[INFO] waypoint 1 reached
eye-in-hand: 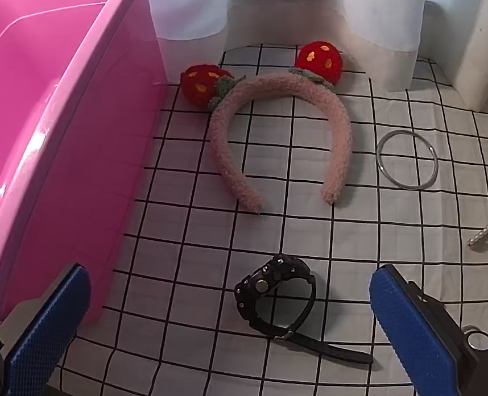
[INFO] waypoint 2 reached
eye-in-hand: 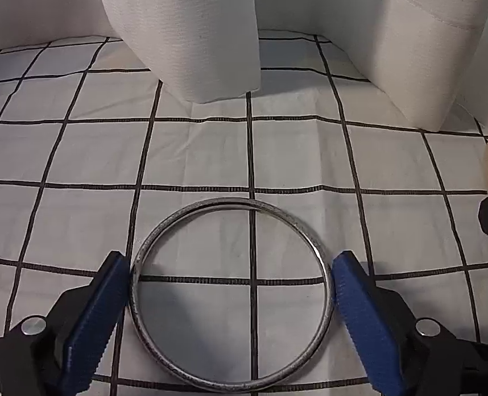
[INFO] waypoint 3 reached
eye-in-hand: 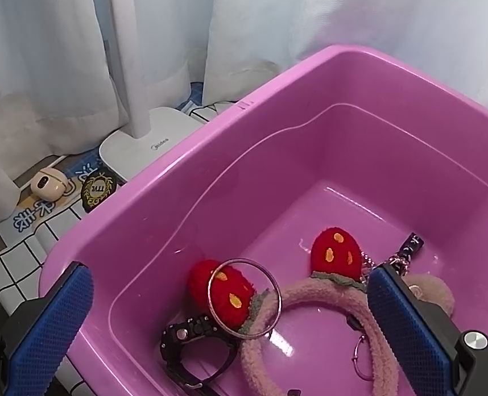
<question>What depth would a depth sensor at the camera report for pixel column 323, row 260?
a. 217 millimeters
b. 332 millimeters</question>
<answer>b. 332 millimeters</answer>
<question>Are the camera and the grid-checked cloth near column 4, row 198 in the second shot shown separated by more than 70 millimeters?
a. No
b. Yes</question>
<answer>b. Yes</answer>
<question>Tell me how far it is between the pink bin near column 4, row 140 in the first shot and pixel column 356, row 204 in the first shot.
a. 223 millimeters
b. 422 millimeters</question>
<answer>b. 422 millimeters</answer>
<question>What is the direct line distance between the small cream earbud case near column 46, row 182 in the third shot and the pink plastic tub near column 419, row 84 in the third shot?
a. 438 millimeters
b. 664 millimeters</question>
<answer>a. 438 millimeters</answer>
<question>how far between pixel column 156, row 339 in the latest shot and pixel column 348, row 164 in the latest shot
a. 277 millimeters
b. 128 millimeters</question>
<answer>a. 277 millimeters</answer>
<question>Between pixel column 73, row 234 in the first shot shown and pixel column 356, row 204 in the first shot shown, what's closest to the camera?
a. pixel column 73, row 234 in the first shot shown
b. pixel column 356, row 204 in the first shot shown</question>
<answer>a. pixel column 73, row 234 in the first shot shown</answer>
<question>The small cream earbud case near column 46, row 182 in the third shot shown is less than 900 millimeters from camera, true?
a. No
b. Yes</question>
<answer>b. Yes</answer>
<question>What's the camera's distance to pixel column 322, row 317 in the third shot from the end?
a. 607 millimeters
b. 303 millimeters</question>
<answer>b. 303 millimeters</answer>
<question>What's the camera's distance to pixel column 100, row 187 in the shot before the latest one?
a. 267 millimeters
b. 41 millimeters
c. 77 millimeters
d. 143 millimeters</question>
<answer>d. 143 millimeters</answer>
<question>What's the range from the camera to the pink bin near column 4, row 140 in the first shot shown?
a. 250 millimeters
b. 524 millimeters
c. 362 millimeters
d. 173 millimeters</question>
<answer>c. 362 millimeters</answer>
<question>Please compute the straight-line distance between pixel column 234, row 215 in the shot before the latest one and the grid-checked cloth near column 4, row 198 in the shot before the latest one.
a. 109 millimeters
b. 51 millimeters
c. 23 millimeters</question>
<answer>a. 109 millimeters</answer>
